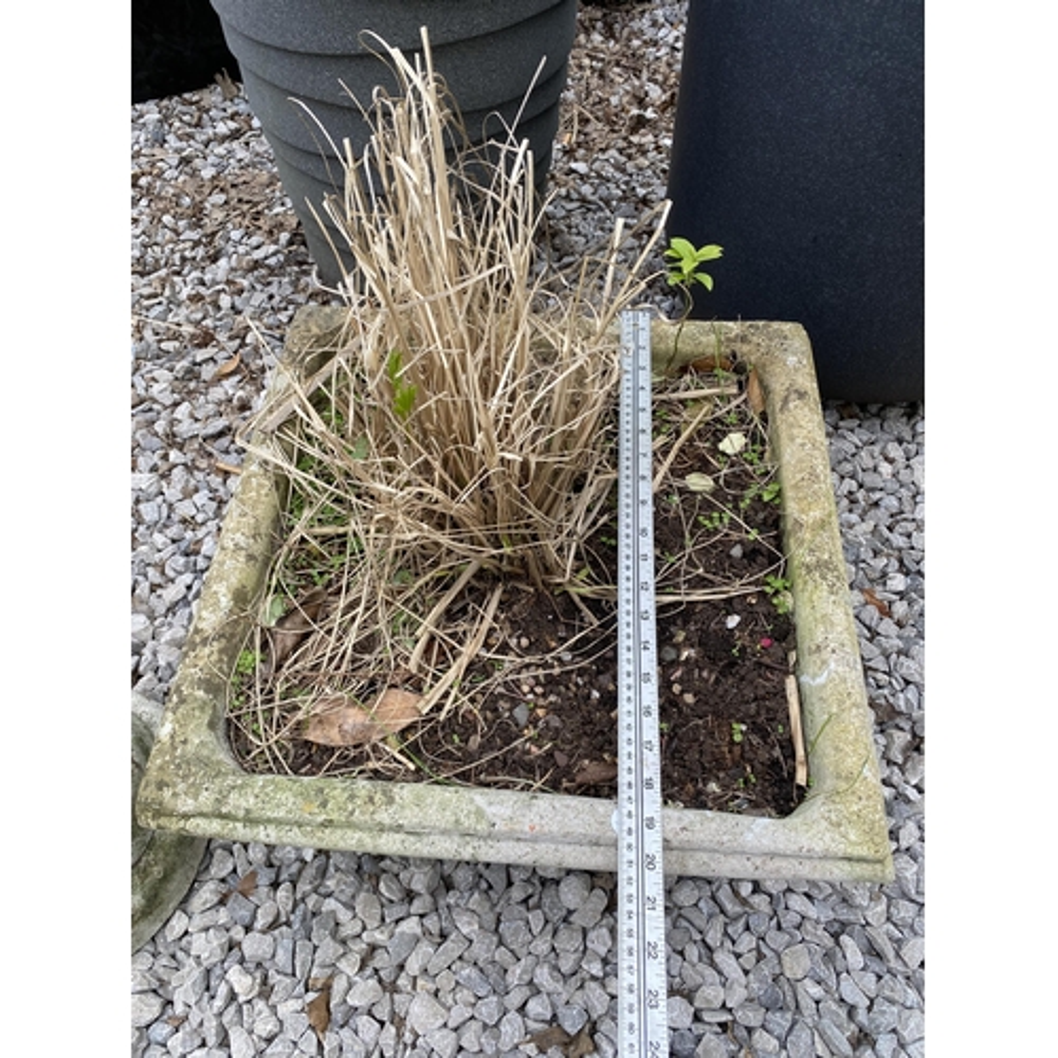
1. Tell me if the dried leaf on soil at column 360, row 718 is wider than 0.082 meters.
nope
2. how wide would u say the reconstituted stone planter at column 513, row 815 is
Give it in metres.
0.472
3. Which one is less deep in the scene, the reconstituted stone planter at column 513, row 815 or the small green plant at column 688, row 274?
reconstituted stone planter
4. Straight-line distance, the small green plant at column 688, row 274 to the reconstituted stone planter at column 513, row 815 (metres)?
0.480
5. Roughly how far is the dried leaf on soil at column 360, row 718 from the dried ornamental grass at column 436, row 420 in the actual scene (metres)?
0.222
